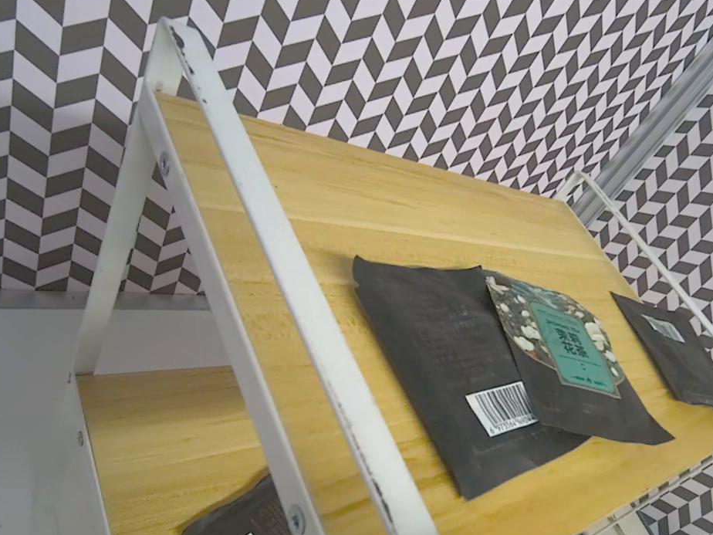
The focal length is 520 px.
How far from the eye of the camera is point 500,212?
0.313 m

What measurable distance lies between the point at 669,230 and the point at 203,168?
2.538 ft

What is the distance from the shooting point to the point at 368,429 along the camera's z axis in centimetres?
11.8

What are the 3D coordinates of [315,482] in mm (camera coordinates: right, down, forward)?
(-10, 53, 132)

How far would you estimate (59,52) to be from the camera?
39.9 cm

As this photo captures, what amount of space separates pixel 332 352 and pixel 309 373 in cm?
2.9

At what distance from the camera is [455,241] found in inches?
10.23

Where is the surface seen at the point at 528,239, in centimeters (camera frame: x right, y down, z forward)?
(10.6, -1.4, 31.0)

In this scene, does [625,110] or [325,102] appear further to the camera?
[625,110]

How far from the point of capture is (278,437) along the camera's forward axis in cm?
13.8

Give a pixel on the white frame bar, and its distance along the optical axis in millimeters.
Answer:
(256, 295), 165 millimeters

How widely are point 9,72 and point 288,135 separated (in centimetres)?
27.0

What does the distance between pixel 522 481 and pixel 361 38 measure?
1.355 feet

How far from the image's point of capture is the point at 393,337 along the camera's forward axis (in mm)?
180

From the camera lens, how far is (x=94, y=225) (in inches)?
19.74

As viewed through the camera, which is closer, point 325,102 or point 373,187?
point 373,187

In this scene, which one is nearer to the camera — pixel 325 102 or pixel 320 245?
pixel 320 245

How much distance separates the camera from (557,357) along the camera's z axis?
223mm
